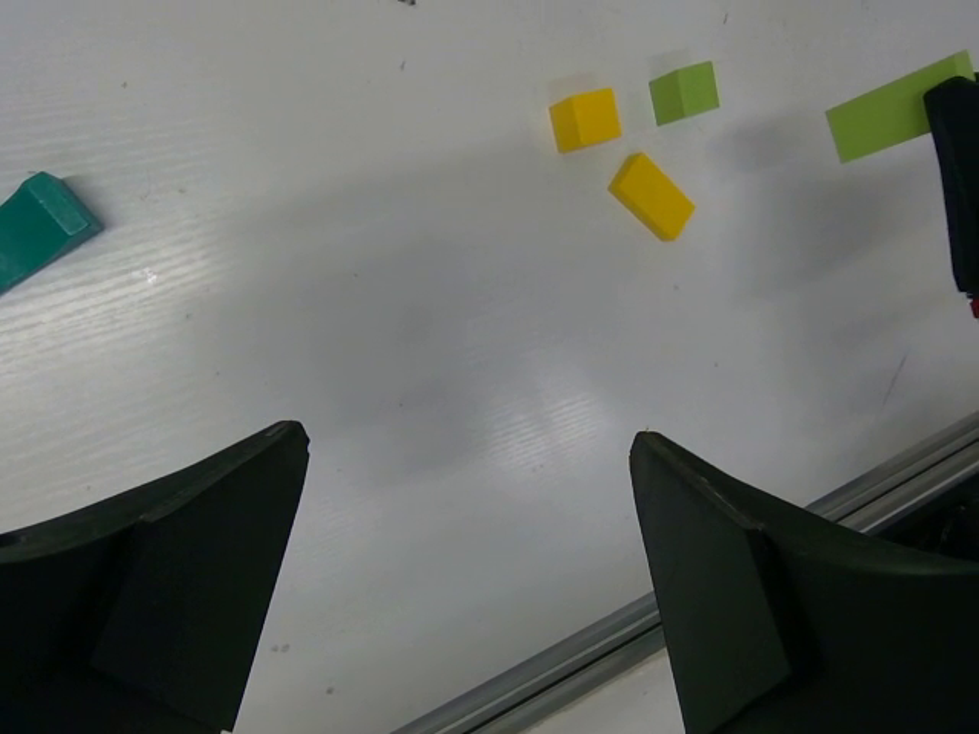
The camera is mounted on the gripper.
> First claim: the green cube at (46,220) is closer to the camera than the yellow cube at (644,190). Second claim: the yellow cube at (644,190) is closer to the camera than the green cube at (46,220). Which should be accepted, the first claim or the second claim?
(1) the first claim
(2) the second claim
1
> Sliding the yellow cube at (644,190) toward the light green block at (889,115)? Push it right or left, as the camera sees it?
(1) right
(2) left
1
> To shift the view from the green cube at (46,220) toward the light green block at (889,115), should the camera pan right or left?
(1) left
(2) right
2
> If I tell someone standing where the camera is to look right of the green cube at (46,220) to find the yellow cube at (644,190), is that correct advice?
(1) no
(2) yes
2
